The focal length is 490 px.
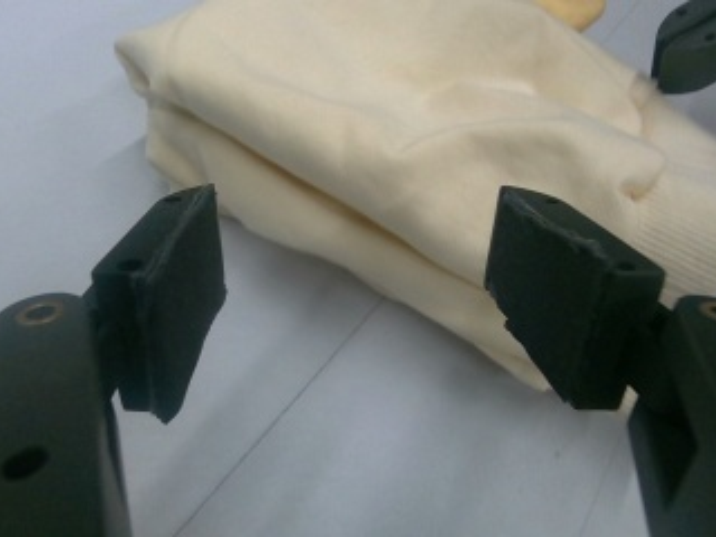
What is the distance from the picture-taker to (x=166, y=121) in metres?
0.15

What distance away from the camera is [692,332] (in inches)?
2.81

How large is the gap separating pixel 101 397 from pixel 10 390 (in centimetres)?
1.2

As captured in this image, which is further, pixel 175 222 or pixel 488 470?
pixel 488 470

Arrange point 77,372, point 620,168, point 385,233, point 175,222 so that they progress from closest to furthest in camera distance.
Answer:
point 77,372, point 175,222, point 620,168, point 385,233

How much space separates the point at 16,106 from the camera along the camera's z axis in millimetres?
184

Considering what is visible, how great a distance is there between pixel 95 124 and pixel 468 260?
0.16 m

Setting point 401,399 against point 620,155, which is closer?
point 620,155

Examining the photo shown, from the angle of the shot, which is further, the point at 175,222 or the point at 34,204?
the point at 34,204

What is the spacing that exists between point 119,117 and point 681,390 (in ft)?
0.68

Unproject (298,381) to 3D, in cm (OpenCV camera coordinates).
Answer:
(-1.9, 3.7, 15.6)

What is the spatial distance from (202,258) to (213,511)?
7.9cm

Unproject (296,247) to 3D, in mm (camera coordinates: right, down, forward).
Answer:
(-20, -7, 156)

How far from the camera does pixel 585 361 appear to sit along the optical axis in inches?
3.29

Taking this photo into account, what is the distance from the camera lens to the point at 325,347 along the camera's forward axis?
0.542 feet

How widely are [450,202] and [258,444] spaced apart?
9.0 centimetres

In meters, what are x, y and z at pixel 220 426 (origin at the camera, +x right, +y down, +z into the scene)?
(-0.041, 0.047, 0.143)

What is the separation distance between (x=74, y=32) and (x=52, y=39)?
1.0 centimetres

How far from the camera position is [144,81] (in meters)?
0.16

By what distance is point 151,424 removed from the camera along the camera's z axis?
138 mm

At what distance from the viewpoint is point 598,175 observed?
0.13m

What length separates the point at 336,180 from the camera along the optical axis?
0.14 m

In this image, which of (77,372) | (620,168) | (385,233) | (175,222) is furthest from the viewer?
(385,233)
